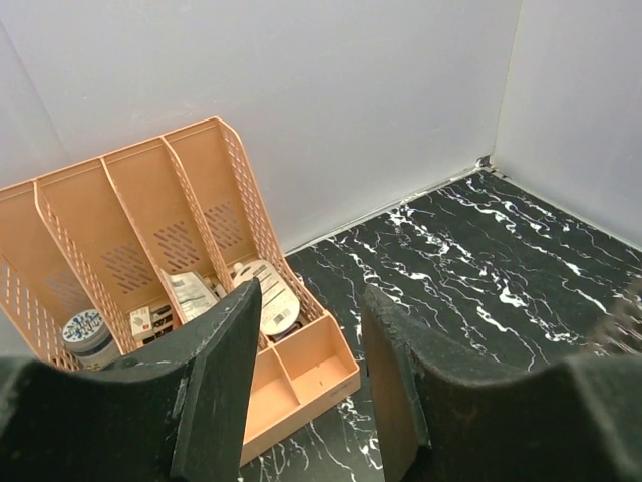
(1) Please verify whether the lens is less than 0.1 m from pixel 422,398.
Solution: Yes
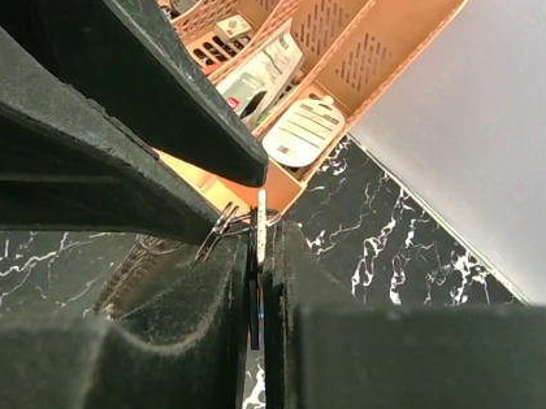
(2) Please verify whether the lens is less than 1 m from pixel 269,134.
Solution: Yes
